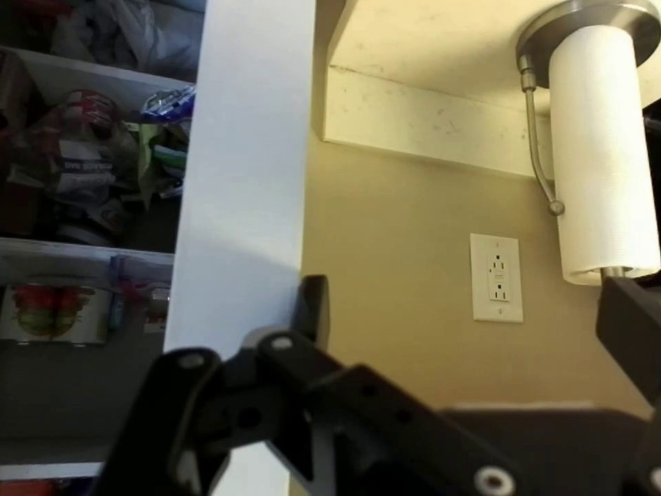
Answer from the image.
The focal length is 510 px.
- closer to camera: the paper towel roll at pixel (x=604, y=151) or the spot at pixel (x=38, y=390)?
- The paper towel roll at pixel (x=604, y=151) sits closer.
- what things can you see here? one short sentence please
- there's a paper towel roll on a metal holder, a wall outlet, a counter, shelves with cans and packages, and black gripper parts.
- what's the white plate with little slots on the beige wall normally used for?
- plugging in electrical devices
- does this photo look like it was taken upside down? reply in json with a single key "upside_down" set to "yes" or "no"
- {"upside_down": "yes"}
